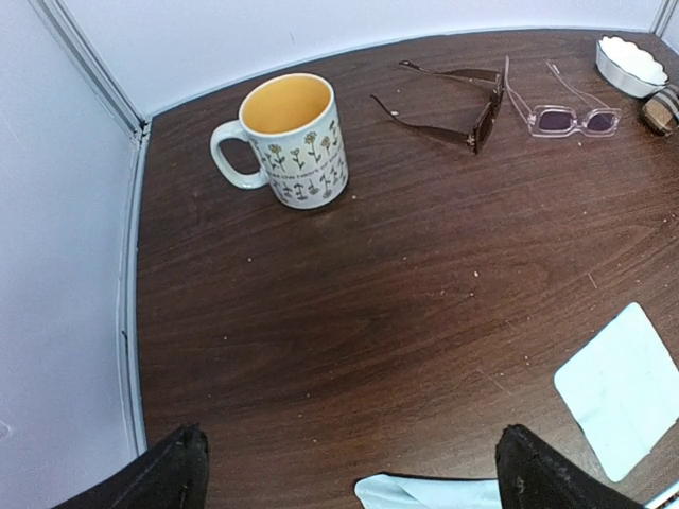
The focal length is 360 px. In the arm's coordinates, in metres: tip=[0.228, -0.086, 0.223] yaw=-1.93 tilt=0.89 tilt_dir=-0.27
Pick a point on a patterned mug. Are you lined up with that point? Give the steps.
Patterned mug: pixel (289, 121)
Going straight down, the gripper lands at: (379, 436)
Error right in the picture ≈ -0.081 m
Error up in the picture ≈ 0.293 m
Picture right, in the arm's axes = (cos(yaw), sin(yaw)) = (cos(-1.93), sin(-1.93)) = (-0.352, -0.936)
Picture up, in the arm's axes = (-sin(yaw), cos(yaw)) = (0.936, -0.352)
Move = error right × picture right + error up × picture up = -0.081 × (-0.352, -0.936) + 0.293 × (0.936, -0.352) = (0.303, -0.027) m
New position = tip + move = (0.228, -0.086) + (0.303, -0.027) = (0.531, -0.113) m
Distance to move = √(0.303² + (-0.027)²) = 0.304 m
Lined up (within 0.02 m)? 0.304 ≥ 0.02, so no
